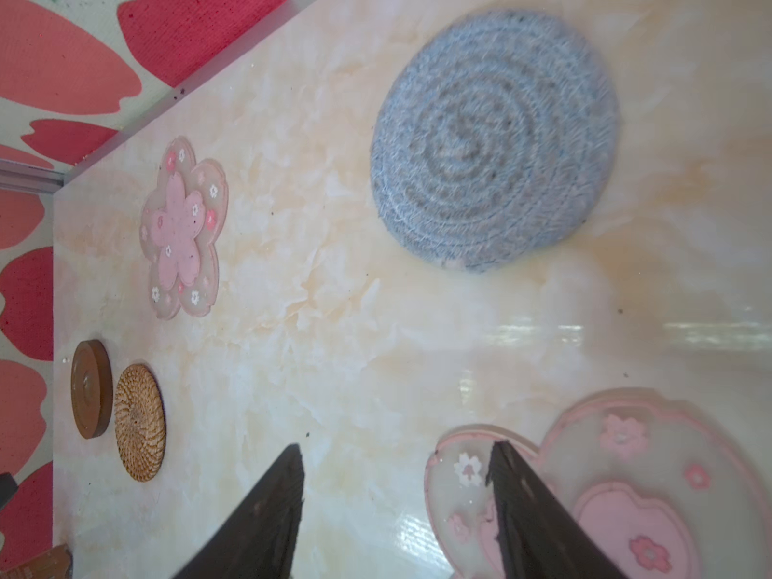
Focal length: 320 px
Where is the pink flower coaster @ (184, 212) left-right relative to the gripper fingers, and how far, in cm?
Roughly 18.4 cm left.

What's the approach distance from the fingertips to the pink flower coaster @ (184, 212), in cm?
The pink flower coaster @ (184, 212): 21.9 cm.

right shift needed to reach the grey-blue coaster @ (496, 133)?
Yes

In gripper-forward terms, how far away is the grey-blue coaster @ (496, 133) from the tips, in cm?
Close to 8.5 cm.

